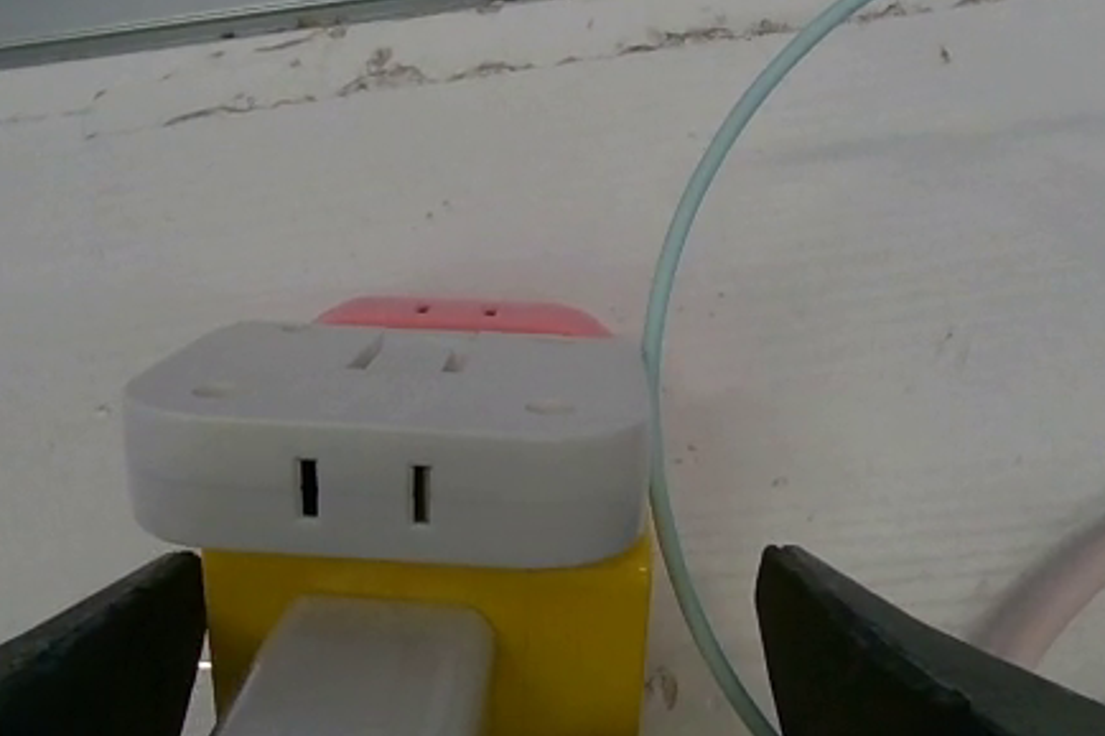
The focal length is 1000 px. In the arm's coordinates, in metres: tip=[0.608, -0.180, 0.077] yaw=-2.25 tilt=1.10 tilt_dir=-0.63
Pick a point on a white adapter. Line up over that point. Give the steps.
White adapter: pixel (294, 439)
Where the gripper would land: (483, 566)
Error right in the picture ≈ -0.016 m
Error up in the picture ≈ 0.010 m
Picture right, in the arm's axes = (cos(yaw), sin(yaw)) = (cos(-2.25), sin(-2.25)) = (-0.628, -0.778)
Picture up, in the arm's axes = (-sin(yaw), cos(yaw)) = (0.778, -0.628)
Move = error right · picture right + error up · picture up = -0.016 · (-0.628, -0.778) + 0.010 · (0.778, -0.628) = (0.018, 0.006) m
Goal = tip + move = (0.608, -0.180) + (0.018, 0.006) = (0.626, -0.174) m
Distance to move = √(0.018² + 0.006²) = 0.019 m
Lined up to begin with (within 0.02 m)? 0.019 < 0.02, so yes
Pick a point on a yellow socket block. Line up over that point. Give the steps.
Yellow socket block: pixel (569, 625)
Where the gripper would land: (483, 566)
Error right in the picture ≈ 0.014 m
Error up in the picture ≈ -0.009 m
Picture right, in the arm's axes = (cos(yaw), sin(yaw)) = (cos(-2.25), sin(-2.25)) = (-0.628, -0.778)
Picture up, in the arm's axes = (-sin(yaw), cos(yaw)) = (0.778, -0.628)
Move = error right · picture right + error up · picture up = 0.014 · (-0.628, -0.778) + (-0.009) · (0.778, -0.628) = (-0.016, -0.005) m
Goal = tip + move = (0.608, -0.180) + (-0.016, -0.005) = (0.592, -0.185) m
Distance to move = √((-0.016)² + (-0.005)²) = 0.017 m
Lined up to begin with (within 0.02 m)? 0.017 < 0.02, so yes
